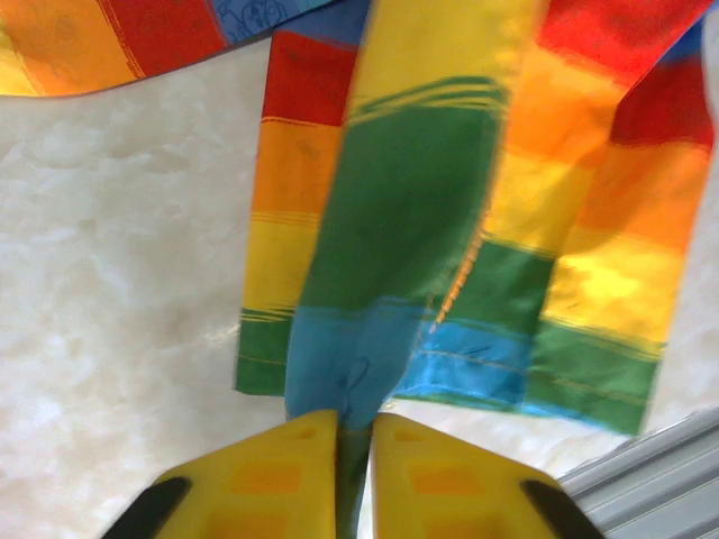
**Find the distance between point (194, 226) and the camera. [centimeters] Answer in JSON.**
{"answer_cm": 27.8}

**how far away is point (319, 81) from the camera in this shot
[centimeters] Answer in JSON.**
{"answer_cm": 26.5}

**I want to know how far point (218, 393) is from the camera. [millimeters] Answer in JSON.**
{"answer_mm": 280}

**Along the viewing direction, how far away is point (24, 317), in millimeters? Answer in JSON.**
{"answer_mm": 279}

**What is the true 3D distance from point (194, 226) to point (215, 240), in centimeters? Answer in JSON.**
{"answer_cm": 1.6}

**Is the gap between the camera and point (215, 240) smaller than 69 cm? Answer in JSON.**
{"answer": true}

